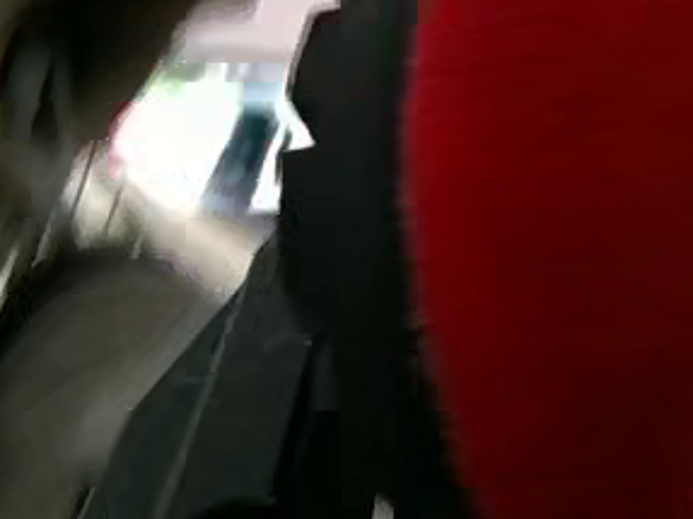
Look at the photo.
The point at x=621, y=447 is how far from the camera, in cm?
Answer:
Around 6.1 cm.
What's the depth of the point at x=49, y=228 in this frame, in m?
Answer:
It's roughly 0.222 m from the lens.
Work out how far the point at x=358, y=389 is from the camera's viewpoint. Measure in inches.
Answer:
Estimated at 2.9 in.
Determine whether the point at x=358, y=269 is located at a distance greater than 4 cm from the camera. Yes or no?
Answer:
yes
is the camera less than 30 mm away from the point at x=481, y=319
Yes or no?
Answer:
no
